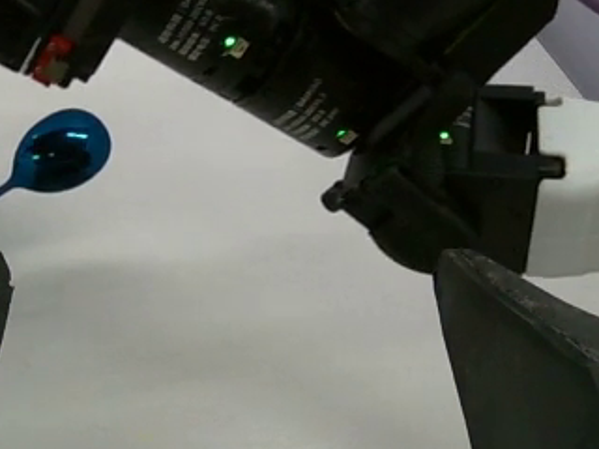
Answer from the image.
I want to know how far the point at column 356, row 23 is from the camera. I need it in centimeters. Close to 25.5 cm.
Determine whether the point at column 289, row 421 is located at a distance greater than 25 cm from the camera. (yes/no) yes
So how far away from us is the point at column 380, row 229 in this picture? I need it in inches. The camera is 11.5 in from the point at column 380, row 229.
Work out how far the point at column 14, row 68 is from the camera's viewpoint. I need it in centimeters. Around 25.9 cm.
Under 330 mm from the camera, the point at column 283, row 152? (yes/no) no
